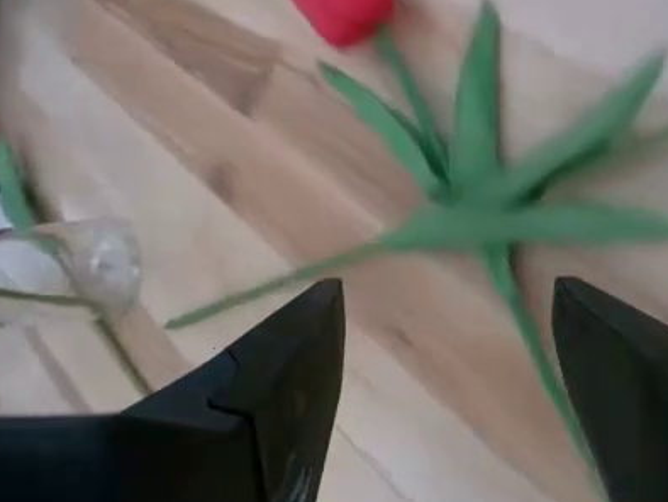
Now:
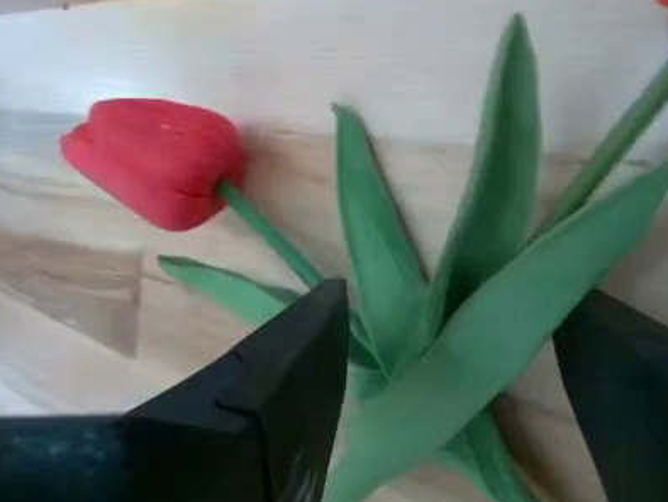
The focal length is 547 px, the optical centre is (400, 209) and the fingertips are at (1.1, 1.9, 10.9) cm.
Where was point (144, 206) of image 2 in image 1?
[322, 26]
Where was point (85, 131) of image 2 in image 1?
out of view
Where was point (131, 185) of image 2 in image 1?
[318, 10]
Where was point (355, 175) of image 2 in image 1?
[479, 58]
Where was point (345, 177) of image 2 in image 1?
[471, 56]
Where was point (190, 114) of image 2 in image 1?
out of view
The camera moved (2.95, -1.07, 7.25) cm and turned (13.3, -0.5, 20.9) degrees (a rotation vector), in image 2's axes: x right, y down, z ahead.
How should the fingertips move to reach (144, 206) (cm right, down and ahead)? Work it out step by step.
Same point in image 1: (322, 26)
Lens distortion: small
Corrected for the turn = (322, 26) rotated by (-13.3, 0.5, -20.9) degrees = (295, 193)
Shift in x = 295 - 144 = 151 px
Pixels from centre = 295 - 400 = -105 px
Depth = (focal length · move right - pixels from centre · move ahead) / shift = (547 · 2.95 - (-105) · 7.25) / 151 = (1613.65 - (-761.25)) / 151 = 2374.9 / 151 = 15.7 cm
Right of the camera = (x - centre x) · depth / focal length = (144 - 400) · 15.7 / 547 = -7.3 cm
Down from the camera = (y - centre y) · depth / focal length = (206 - 209) · 15.7 / 547 = -0.1 cm
Offset = (right, down, depth) - fingertips = (-7.3, -0.1, 15.7) - (1.1, 1.9, 10.9) = (-8.4, -2.0, 4.8) cm
Between the fingers? no
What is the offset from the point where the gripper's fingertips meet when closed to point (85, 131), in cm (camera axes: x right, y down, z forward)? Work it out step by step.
Same point in image 1: out of view, so can't triangulate
Depth by eye ≈ 15.2 cm
Right of the camera ≈ -8.9 cm
Down from the camera ≈ -2.2 cm
Offset = (right, down, depth) - fingertips = (-8.9, -2.2, 15.2) - (1.1, 1.9, 10.9) = (-10.0, -4.1, 4.3) cm
Between the fingers? no
